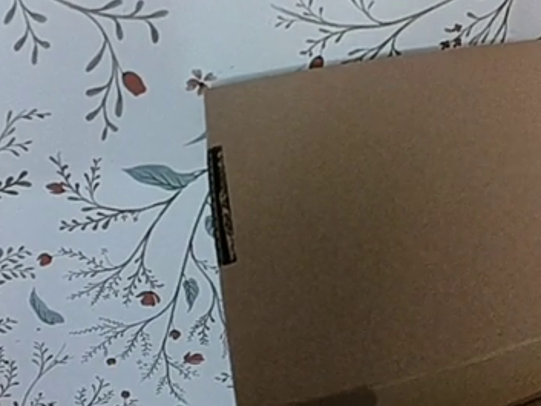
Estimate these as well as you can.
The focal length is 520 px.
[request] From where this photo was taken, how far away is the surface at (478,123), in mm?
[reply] 153 mm
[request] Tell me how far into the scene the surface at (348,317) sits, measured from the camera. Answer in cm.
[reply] 10.8 cm
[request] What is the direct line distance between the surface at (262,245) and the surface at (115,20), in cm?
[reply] 10.6 cm
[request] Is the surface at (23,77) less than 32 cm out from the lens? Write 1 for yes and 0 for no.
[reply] 1
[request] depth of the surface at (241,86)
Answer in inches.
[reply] 7.3 in
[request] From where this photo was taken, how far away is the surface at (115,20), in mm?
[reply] 177 mm
